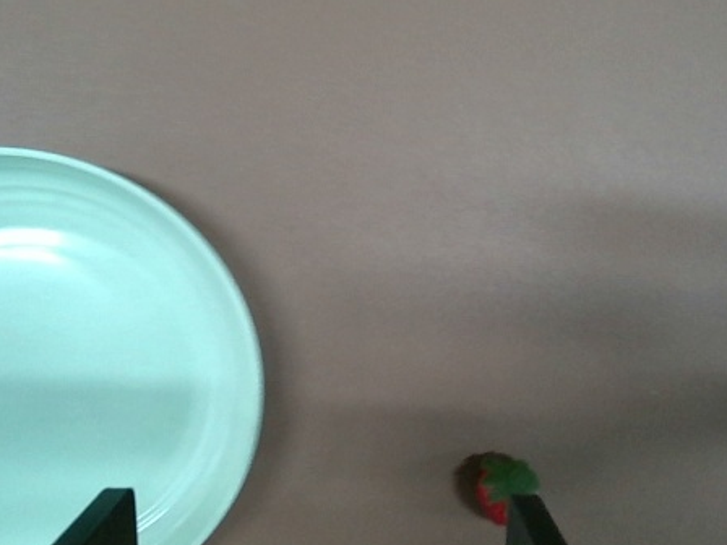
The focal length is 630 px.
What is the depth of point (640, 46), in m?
0.311
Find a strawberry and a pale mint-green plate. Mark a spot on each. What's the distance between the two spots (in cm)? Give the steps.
Strawberry: pixel (503, 477), depth: about 29.6 cm
Pale mint-green plate: pixel (49, 347), depth: about 27.2 cm
Difference in the image plane: about 21.2 cm
Depth difference = 29.6 - 27.2 = 2.4 cm
Straight-line distance = sqrt(difference in the image plane^2 + depth difference^2) = sqrt(21.2^2 + 2.4^2) = 21.3 cm
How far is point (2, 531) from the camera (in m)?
0.273
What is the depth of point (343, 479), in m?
0.303
